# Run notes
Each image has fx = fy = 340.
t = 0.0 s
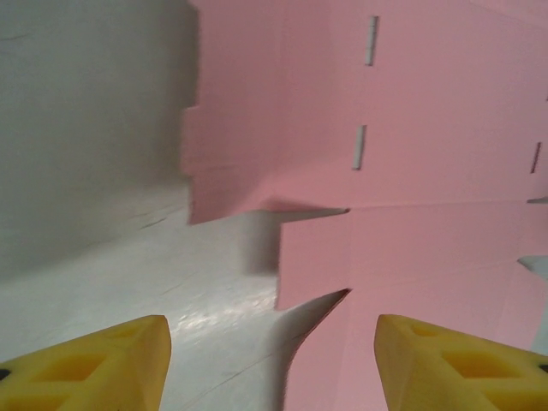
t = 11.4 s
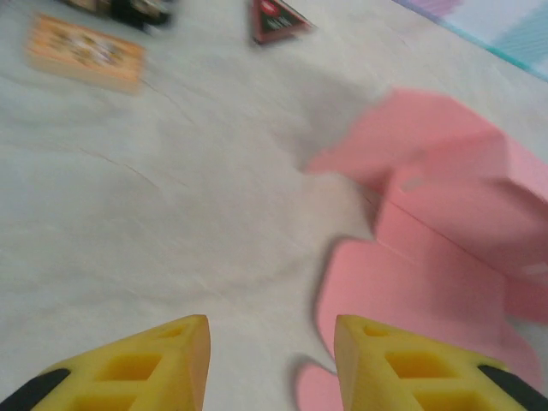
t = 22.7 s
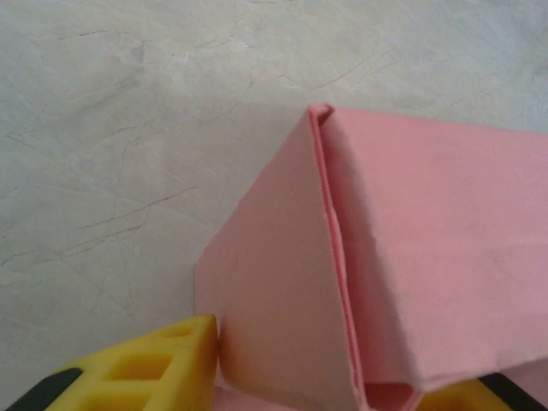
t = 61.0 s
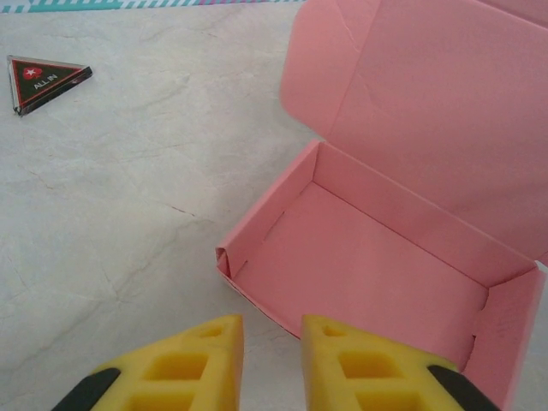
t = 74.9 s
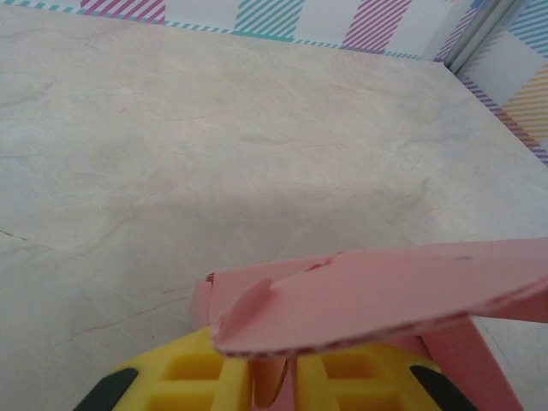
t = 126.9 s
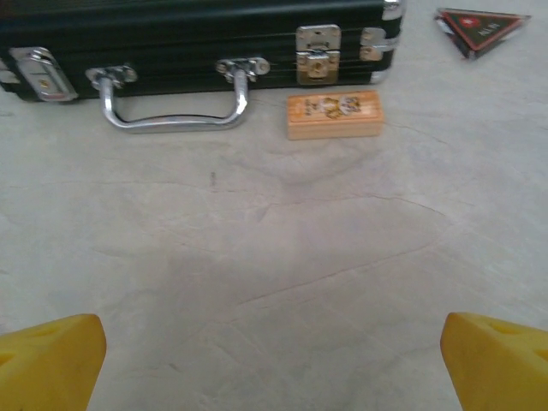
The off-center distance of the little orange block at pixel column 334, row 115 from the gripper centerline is 1.6 inches right.
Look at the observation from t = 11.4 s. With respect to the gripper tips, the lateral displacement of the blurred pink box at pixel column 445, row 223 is 5.7 inches right.
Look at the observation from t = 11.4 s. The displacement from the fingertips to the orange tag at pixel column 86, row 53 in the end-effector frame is 4.4 inches left, 2.6 inches up and 6.2 inches forward.
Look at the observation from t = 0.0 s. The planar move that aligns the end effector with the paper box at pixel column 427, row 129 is 3.1 inches right and 1.3 inches up.
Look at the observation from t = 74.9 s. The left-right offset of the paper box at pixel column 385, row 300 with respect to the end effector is 0.8 inches right.
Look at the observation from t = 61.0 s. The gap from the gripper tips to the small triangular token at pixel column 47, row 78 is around 11.7 inches.
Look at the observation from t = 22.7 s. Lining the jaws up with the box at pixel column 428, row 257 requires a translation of 0.9 inches right and 1.7 inches up.
